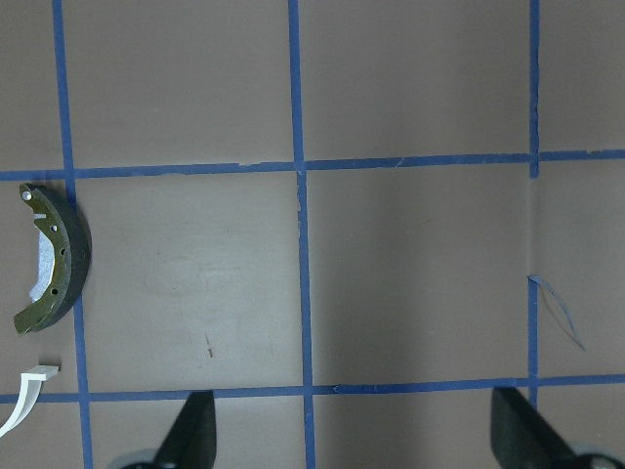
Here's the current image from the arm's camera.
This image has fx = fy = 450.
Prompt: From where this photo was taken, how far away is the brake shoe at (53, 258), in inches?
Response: 18.2in.

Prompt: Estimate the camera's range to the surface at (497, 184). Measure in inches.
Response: 18.6in.

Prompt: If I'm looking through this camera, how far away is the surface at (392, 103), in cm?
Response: 46.5cm.

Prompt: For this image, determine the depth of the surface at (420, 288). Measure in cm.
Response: 48.0cm.

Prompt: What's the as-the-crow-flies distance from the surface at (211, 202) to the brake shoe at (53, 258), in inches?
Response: 6.7in.

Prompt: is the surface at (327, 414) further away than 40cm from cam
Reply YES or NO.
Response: YES.

